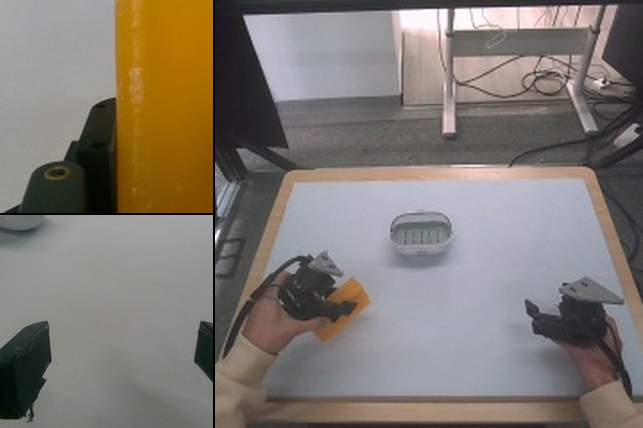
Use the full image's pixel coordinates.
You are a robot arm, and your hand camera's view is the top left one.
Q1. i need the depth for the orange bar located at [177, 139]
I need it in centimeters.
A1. Around 7.8 centimeters.

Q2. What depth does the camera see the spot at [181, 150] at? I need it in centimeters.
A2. The camera is 7.7 centimeters from the spot at [181, 150].

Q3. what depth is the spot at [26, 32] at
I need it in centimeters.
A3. It's roughly 20.1 centimeters from the lens.

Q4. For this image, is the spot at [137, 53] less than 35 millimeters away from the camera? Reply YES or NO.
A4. NO

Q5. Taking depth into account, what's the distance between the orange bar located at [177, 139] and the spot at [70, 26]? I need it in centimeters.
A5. Approximately 14.0 centimeters.

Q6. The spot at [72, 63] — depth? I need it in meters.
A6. It's about 0.193 meters away.

